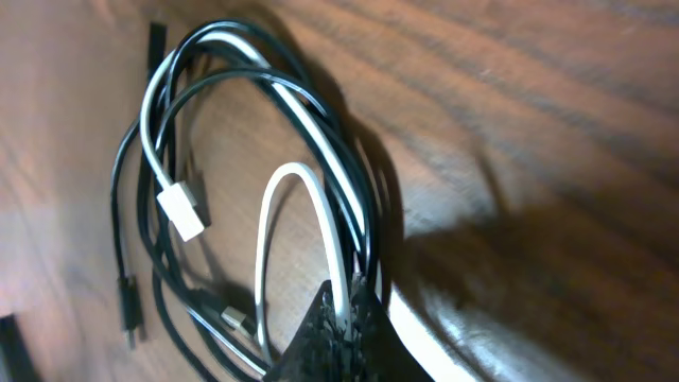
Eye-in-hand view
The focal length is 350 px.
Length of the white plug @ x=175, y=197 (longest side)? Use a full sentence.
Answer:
Taking its longest dimension, the white plug @ x=175, y=197 measures about 1 inch.
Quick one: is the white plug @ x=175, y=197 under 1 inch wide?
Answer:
yes
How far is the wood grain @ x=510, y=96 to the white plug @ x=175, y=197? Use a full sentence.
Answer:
The distance separating the wood grain @ x=510, y=96 and the white plug @ x=175, y=197 is roughly 6 inches.
